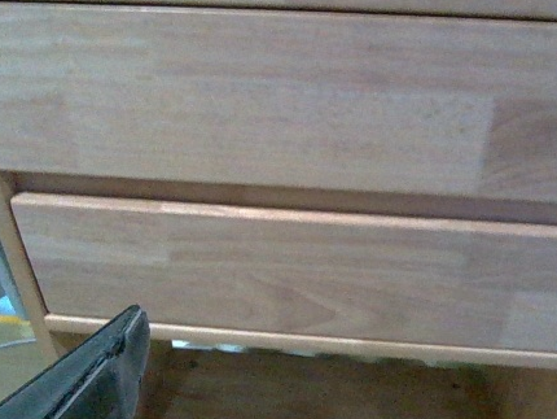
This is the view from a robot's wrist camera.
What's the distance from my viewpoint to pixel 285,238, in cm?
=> 44.1cm.
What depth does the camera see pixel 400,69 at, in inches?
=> 13.9in.
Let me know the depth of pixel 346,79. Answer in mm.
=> 361mm.
